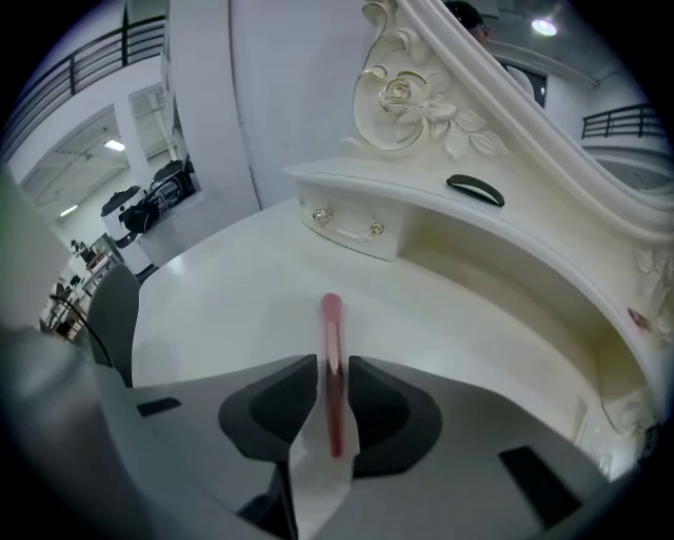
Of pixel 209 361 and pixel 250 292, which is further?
pixel 250 292

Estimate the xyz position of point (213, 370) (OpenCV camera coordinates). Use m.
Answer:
(-0.101, 0.078, 0.103)

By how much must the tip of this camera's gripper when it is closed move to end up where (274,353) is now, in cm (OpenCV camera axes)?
(-4.0, 0.8, 0.9)

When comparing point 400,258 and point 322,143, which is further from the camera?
point 322,143

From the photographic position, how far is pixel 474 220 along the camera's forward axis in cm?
8.7

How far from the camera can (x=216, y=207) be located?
0.60 metres

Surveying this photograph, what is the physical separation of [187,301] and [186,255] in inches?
5.16

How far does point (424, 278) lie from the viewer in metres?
0.16

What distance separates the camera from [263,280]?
6.87 inches

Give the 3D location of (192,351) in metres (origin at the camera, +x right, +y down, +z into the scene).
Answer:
(-0.134, 0.070, 0.113)

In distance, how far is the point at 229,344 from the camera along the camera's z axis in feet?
0.40

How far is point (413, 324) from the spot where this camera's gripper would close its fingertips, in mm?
81

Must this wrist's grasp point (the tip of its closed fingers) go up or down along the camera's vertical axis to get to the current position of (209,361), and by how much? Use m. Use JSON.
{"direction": "down", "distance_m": 0.020}

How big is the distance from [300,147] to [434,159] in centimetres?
37.3

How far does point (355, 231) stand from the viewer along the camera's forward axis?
17.7 centimetres

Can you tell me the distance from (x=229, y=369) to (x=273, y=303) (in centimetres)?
7.2

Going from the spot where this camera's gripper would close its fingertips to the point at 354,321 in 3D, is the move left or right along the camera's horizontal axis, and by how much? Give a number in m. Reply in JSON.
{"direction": "right", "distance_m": 0.025}

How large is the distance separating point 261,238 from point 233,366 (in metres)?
0.19

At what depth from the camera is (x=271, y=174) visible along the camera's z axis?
548 millimetres

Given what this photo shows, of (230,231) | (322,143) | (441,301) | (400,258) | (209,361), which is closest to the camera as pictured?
(209,361)

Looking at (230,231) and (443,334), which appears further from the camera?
(230,231)

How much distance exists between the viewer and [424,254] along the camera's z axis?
19.0cm

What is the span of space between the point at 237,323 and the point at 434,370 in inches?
6.88

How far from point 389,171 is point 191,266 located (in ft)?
1.02

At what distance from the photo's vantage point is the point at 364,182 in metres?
0.13

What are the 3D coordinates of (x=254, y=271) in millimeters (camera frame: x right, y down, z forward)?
(-99, -8, 185)

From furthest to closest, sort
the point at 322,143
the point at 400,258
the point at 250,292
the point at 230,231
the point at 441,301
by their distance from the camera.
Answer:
the point at 322,143, the point at 230,231, the point at 400,258, the point at 250,292, the point at 441,301
